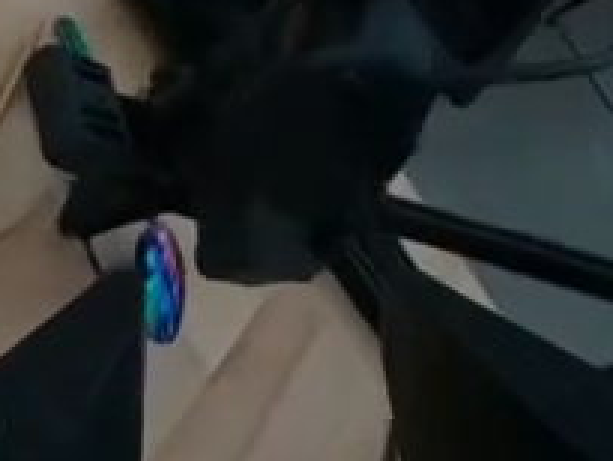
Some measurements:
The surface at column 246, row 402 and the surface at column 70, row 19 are 10 inches apart.
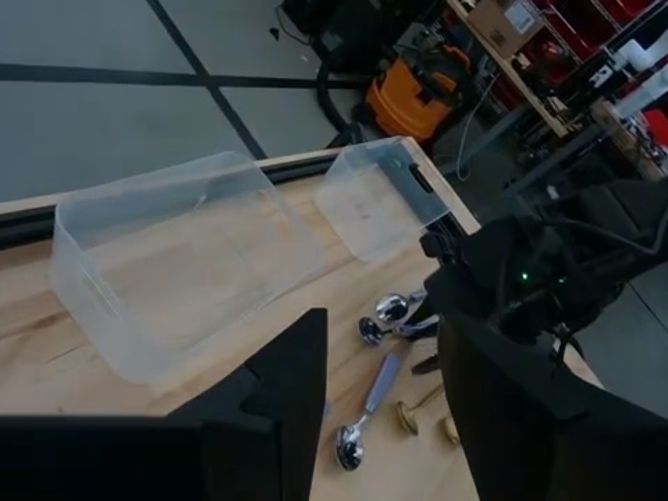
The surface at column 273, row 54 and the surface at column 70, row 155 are 58 inches apart.
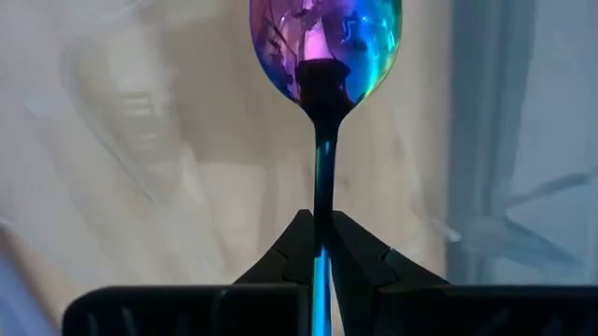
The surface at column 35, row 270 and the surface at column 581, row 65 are 12 inches apart.
